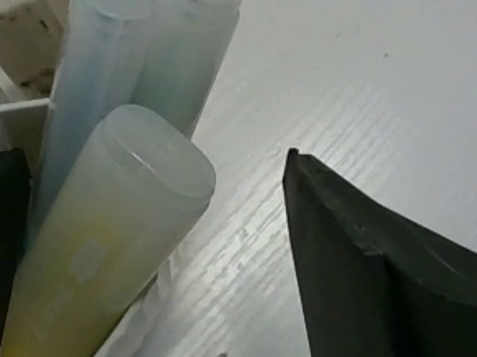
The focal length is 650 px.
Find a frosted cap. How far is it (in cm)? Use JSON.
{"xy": [140, 141], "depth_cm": 11.5}
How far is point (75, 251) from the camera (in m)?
0.12
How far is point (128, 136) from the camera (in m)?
0.12
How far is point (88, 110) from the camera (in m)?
0.12
